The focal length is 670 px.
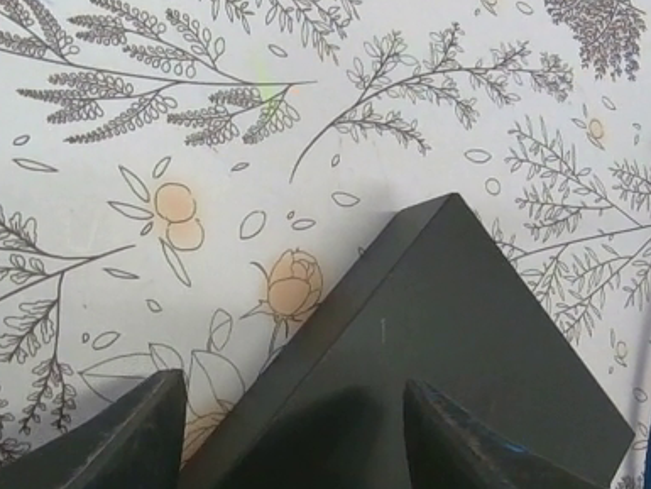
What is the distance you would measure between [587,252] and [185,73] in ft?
0.512

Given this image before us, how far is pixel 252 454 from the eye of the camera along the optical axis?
13.8 centimetres

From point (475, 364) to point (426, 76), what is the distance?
0.310ft

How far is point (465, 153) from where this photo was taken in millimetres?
220

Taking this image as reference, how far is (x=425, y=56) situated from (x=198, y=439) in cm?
13.7

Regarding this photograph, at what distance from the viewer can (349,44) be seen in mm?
202

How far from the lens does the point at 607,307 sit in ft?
0.806

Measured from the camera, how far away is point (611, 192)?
257 millimetres

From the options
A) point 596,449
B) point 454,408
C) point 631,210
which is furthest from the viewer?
point 631,210

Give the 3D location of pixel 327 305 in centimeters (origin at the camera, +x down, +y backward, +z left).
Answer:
(1.6, -17.7, 0.0)

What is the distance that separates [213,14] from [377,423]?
0.374 ft

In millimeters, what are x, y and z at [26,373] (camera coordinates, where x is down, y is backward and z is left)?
(28, -140, 66)

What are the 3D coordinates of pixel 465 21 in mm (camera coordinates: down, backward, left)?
(-74, -230, -46)

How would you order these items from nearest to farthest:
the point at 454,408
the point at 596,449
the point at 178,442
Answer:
the point at 454,408 → the point at 178,442 → the point at 596,449

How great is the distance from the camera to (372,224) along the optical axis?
196 mm

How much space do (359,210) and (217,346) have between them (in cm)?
5.9

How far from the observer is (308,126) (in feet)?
0.623

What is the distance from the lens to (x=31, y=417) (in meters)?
0.139

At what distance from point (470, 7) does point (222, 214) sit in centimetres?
12.0

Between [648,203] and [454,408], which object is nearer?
[454,408]

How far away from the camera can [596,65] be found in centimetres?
26.4

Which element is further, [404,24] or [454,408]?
[404,24]

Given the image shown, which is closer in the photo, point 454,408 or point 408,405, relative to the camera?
point 454,408
